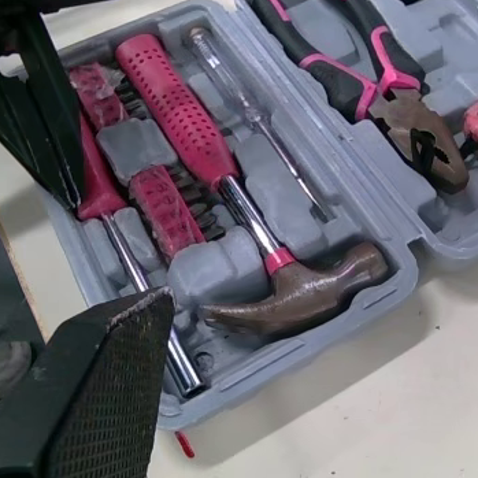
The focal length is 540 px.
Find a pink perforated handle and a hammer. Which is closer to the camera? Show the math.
Pink perforated handle: at (181, 115), depth ≈ 25.1 cm
Hammer: at (306, 299), depth ≈ 20.9 cm
Comparison: 20.9 < 25.1
Closer to the camera: hammer
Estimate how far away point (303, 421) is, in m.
0.201
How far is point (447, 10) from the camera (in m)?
0.289
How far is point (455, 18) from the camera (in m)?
0.286
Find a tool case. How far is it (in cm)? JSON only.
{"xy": [477, 36], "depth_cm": 27.8}
